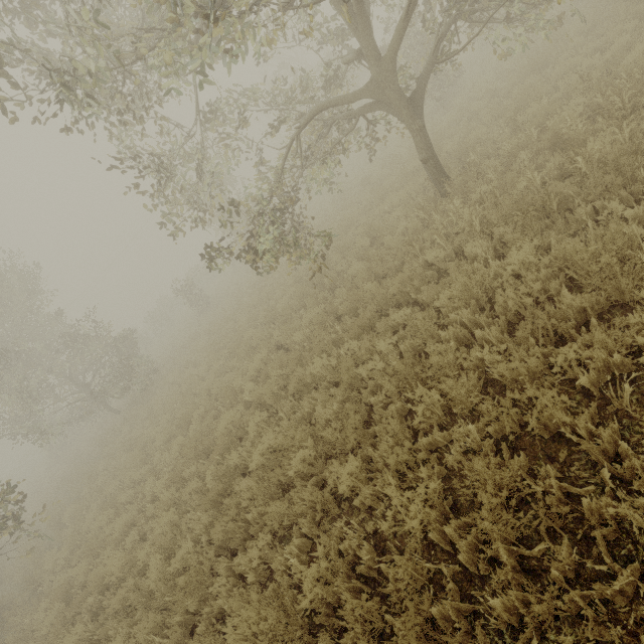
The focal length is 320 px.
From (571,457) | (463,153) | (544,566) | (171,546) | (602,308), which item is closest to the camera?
(544,566)

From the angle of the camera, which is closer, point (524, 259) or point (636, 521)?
point (636, 521)

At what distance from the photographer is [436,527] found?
3.44m

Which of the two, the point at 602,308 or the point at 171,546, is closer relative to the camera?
the point at 602,308

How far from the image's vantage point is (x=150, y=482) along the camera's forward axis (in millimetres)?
9258

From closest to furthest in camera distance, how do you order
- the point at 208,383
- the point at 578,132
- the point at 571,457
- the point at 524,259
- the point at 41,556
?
the point at 571,457, the point at 524,259, the point at 578,132, the point at 208,383, the point at 41,556

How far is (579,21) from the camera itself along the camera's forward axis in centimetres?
895

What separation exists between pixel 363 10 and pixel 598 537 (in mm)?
8493

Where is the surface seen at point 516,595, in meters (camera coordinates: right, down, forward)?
(1.60, 2.24, 2.64)

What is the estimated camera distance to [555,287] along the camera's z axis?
14.5 ft

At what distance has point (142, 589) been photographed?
245 inches

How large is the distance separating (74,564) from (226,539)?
24.9 feet

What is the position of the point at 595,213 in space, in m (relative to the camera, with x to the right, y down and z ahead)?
(4.28, -1.70, 5.05)

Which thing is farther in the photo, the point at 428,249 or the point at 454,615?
the point at 428,249

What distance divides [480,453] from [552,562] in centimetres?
128

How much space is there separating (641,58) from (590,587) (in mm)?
8511

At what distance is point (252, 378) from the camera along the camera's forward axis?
954cm

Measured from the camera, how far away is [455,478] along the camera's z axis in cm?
390

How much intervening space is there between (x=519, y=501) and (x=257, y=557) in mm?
3728

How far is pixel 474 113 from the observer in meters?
11.3

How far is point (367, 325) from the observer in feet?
23.3

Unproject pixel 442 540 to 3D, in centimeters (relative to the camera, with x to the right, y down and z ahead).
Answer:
(128, 233, 342)

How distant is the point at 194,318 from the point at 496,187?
894 inches
